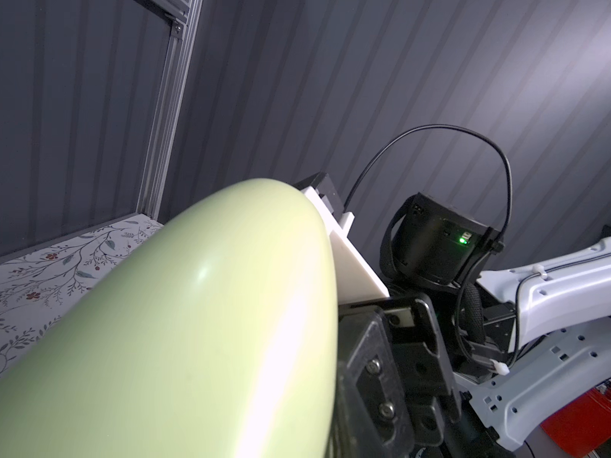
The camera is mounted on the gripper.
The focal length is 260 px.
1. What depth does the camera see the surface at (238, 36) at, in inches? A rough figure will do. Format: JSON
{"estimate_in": 22}
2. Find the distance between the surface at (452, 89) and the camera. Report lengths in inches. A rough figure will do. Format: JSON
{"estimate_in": 20}
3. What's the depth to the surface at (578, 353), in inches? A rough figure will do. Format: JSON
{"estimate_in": 12}
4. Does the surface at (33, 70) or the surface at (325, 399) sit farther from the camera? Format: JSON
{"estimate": "surface at (33, 70)"}
